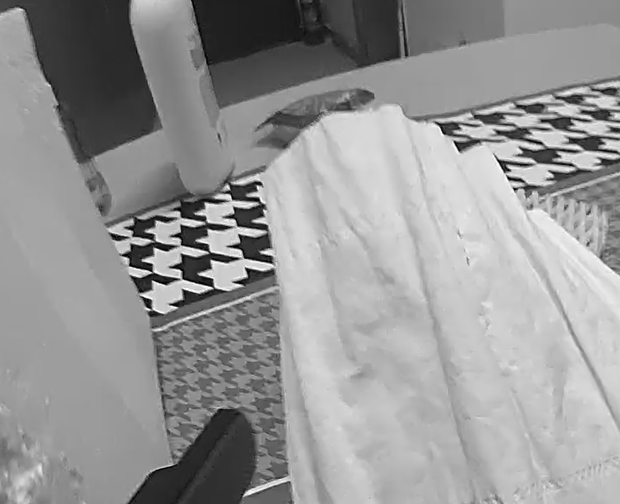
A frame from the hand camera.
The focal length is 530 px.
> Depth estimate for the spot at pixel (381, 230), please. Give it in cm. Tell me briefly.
That's 14.5 cm.
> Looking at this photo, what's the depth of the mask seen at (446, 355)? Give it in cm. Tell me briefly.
It's roughly 12.3 cm from the lens.
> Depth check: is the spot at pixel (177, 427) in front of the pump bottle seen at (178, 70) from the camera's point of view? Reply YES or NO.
YES
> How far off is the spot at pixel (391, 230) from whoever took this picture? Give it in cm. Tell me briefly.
The camera is 14.4 cm from the spot at pixel (391, 230).
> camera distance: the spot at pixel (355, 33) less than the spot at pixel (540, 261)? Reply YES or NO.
NO
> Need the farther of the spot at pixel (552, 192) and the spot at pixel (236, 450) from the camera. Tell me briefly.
It's the spot at pixel (552, 192).
